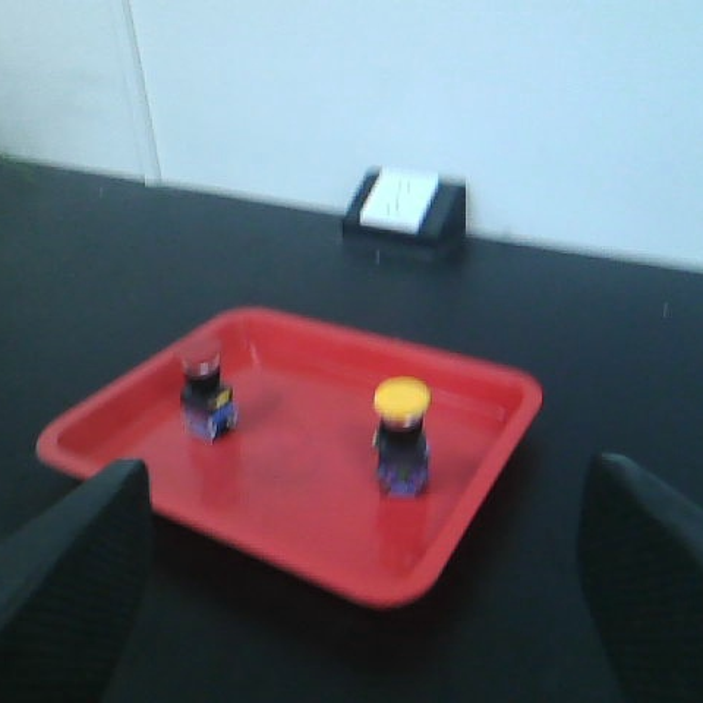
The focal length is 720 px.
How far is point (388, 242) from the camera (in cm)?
94.7
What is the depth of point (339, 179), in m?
1.061
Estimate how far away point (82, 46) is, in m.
1.199
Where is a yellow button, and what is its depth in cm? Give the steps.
Pixel: (402, 399)
Opposite edges: (374, 399), (429, 399)
Span in the image = 429 - 374 = 55 px
Real span ≈ 3.8 cm
Distance = focal length · real span / span in the image = 720 · 3.8 / 55 = 49.7 cm
